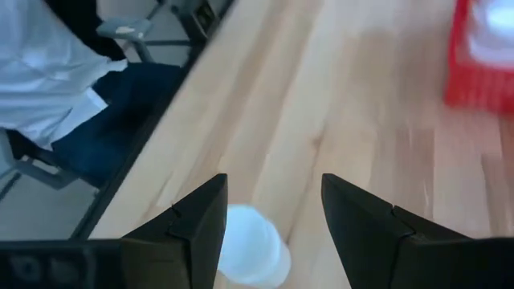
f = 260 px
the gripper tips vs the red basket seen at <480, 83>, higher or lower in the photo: lower
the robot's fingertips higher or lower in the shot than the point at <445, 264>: higher
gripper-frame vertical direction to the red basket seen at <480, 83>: up
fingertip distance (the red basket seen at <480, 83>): 0.185 m
